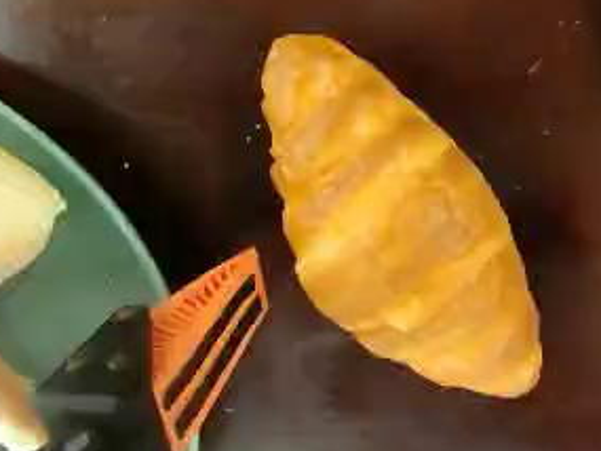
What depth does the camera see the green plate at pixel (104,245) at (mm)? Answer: 195
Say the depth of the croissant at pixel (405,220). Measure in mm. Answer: 143
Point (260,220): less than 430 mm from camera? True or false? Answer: True.
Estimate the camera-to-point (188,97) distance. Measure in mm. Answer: 191
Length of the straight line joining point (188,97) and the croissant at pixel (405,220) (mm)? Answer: 93
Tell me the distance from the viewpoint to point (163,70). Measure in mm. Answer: 190
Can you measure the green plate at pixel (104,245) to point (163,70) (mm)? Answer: 62
